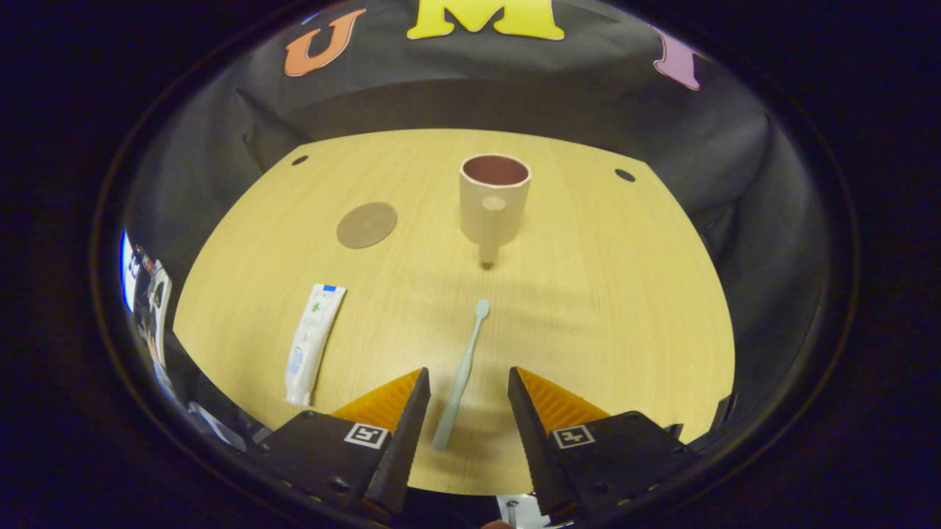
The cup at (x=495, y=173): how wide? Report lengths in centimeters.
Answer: 7
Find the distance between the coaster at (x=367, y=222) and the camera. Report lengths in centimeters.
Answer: 30
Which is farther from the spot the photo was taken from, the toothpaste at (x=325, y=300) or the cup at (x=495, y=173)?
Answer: cup
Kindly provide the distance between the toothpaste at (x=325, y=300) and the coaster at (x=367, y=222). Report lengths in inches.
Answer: 6
